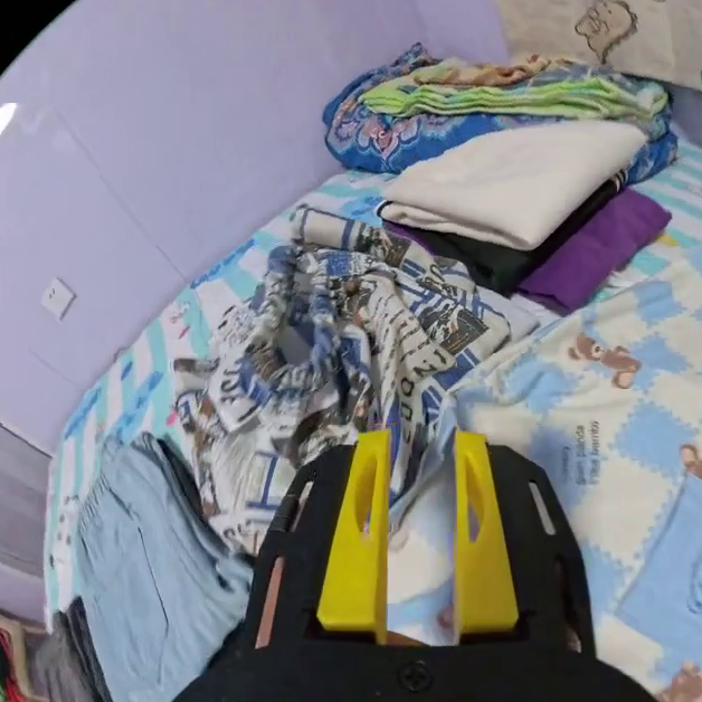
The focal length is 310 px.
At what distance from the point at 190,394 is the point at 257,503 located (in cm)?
22.6

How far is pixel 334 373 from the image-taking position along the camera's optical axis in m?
0.29

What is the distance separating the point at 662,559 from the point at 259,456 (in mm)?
384

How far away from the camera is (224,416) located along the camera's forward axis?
0.936 feet

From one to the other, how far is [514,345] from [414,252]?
16.0cm

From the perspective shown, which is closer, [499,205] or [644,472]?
[644,472]

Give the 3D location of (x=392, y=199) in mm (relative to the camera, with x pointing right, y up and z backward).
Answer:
(61, 270, -535)

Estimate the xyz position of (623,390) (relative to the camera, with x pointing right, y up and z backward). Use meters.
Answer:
(0.282, -0.025, -0.247)

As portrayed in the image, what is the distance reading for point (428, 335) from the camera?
30.0 cm

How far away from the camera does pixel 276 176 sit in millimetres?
1191

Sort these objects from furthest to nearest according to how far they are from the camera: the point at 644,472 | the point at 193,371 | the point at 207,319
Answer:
the point at 207,319 → the point at 193,371 → the point at 644,472

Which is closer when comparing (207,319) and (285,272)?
(285,272)

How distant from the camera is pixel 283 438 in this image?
28.2 centimetres

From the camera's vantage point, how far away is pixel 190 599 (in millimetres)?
253

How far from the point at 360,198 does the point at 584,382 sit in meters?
0.86

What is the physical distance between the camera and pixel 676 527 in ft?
0.46

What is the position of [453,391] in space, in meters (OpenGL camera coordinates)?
(0.095, -0.036, -0.282)

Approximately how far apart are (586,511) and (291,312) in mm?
330

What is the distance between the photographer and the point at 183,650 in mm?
225

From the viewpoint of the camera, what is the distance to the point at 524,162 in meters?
0.38

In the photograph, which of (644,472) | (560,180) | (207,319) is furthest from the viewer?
(207,319)

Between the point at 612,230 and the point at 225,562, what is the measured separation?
2.149 ft

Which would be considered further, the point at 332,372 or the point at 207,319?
the point at 207,319
